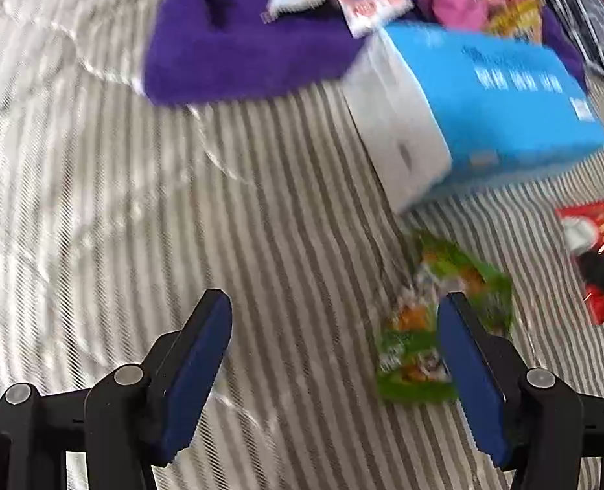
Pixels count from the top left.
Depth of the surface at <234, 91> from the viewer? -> Roughly 19.4 cm
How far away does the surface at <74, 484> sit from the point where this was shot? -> Roughly 12.3 cm
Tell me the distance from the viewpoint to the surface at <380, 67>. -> Roughly 18.5 cm
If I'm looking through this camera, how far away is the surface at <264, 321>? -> Roughly 16.8 cm
